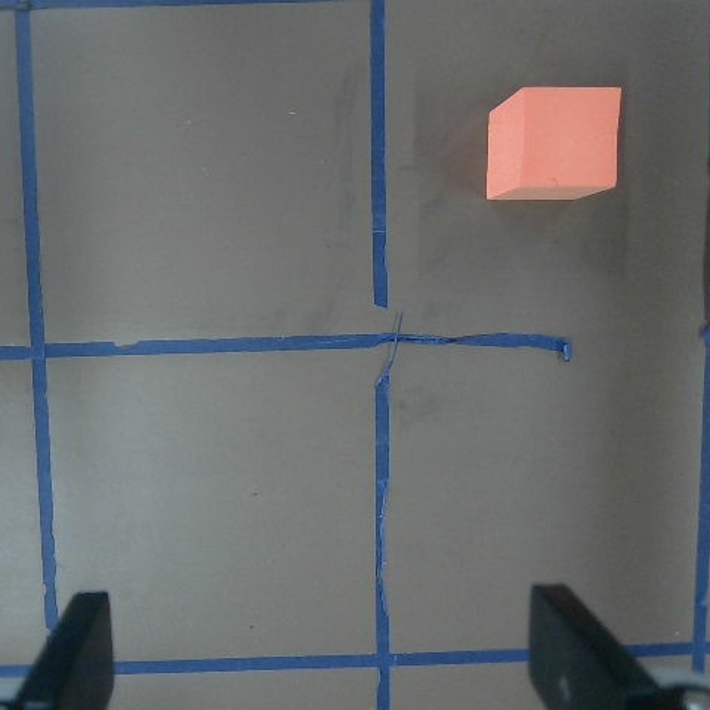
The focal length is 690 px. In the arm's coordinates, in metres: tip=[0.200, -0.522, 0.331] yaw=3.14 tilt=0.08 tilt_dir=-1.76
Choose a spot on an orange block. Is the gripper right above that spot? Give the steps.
Orange block: pixel (552, 133)
Going straight down, the gripper lands at: (279, 426)
Gap right in the picture ~ 0.168 m
Gap up in the picture ~ 0.183 m
Picture right, in the arm's axes = (cos(yaw), sin(yaw)) = (cos(3.14), sin(3.14)) = (-1.000, 0.002)
Picture up, in the arm's axes = (-sin(yaw), cos(yaw)) = (-0.002, -1.000)
Move = gap right * picture right + gap up * picture up = 0.168 * (-1.000, 0.002) + 0.183 * (-0.002, -1.000) = (-0.168, -0.183) m
New position = tip + move = (0.200, -0.522) + (-0.168, -0.183) = (0.032, -0.705) m
Distance to move = sqrt((-0.168)**2 + (-0.183)**2) = 0.248 m
Lined up (within 0.02 m)? 0.248 >= 0.02, so no
